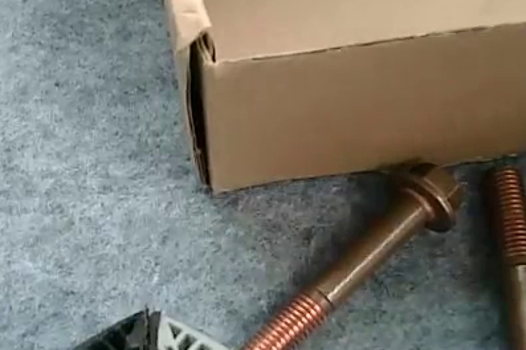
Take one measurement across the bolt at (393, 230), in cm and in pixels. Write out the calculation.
Actual size ≈ 5.7 cm
Endpoints: (297, 344), (446, 169)
Apparent size = √((446 − 297)² + (344 − 169)²) = 230 px
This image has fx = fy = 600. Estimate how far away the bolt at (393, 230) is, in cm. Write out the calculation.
Depth = focal length × actual size / apparent size = 600 × 5.7 / 230 = 14.9 cm
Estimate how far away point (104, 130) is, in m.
0.175
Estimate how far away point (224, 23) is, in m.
0.183
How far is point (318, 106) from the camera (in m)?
0.125
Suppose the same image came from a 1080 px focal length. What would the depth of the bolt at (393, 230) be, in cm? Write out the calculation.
Depth = focal length × actual size / apparent size = 1080 × 5.7 / 230 = 26.8 cm
